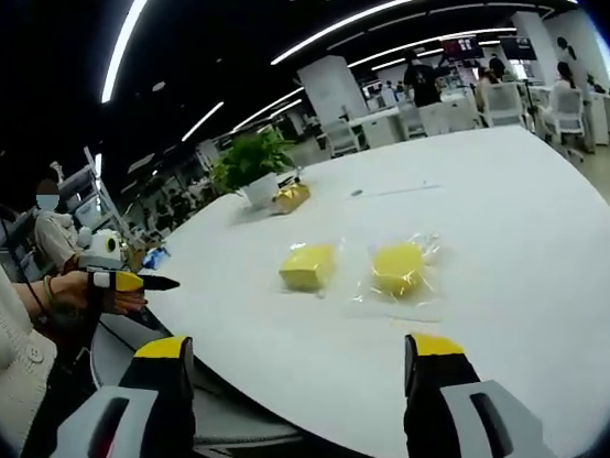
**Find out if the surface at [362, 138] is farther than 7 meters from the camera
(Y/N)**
N.

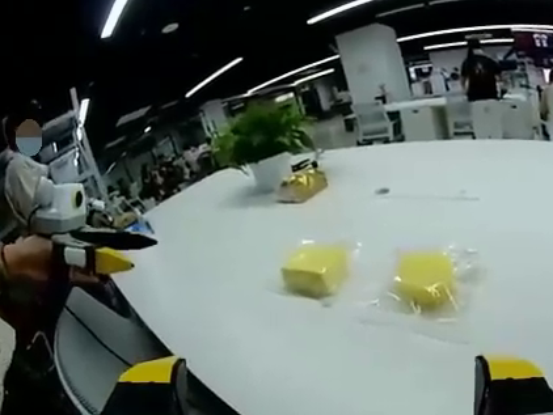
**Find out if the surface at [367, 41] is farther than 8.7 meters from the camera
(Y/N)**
N.

